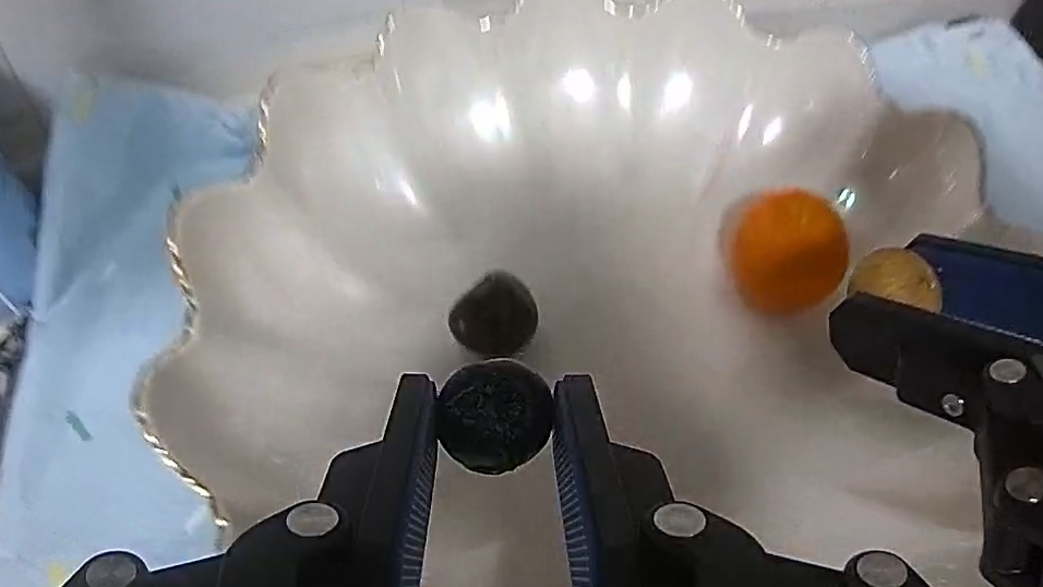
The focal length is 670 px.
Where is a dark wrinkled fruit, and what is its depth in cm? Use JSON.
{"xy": [492, 409], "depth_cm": 11.3}
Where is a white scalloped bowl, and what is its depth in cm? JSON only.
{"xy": [577, 144], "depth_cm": 27.3}
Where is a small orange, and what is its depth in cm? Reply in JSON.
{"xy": [789, 237], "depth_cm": 21.3}
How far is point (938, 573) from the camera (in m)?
0.133
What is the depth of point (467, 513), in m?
0.189
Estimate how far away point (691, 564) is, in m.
0.067
